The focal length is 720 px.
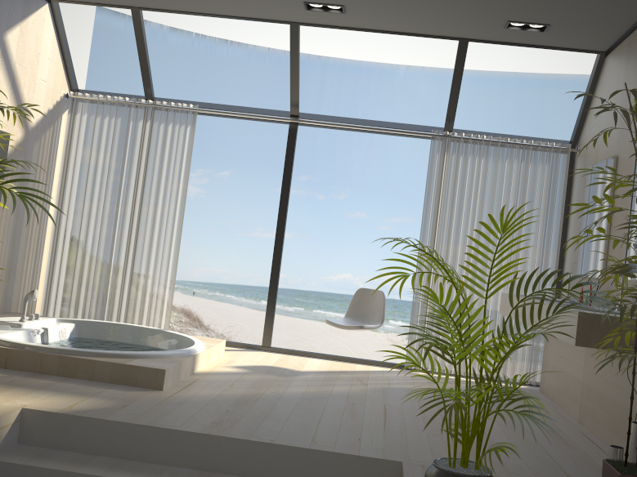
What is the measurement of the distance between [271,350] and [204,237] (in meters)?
10.2

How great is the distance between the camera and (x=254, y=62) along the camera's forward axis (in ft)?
54.5

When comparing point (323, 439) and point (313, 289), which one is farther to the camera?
point (313, 289)

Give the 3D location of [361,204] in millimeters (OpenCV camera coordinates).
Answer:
(983, -786, 16703)

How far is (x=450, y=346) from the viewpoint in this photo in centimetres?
240

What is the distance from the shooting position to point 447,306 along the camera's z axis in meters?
6.22

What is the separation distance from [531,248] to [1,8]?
15.1 feet

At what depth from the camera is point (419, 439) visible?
3.82m

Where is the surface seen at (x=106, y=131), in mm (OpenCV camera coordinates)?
(-1914, -966, 6556)

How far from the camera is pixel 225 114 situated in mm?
6420

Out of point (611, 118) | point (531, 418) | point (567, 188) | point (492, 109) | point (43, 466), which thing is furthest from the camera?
point (492, 109)

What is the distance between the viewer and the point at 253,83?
54.5 ft

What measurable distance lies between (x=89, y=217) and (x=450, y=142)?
326 cm

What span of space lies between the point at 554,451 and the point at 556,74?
13498mm

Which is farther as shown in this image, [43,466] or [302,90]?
[302,90]

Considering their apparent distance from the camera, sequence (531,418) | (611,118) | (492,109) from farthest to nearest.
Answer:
1. (492,109)
2. (611,118)
3. (531,418)

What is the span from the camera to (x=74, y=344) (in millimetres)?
5464

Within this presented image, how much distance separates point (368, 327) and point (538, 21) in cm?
262

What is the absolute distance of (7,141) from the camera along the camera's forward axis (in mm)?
5701

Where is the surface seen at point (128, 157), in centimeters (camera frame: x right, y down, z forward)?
(-170, -73, 651)

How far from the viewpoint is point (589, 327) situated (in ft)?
12.1

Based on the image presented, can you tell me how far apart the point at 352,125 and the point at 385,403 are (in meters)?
2.61

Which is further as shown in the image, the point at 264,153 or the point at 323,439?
the point at 264,153
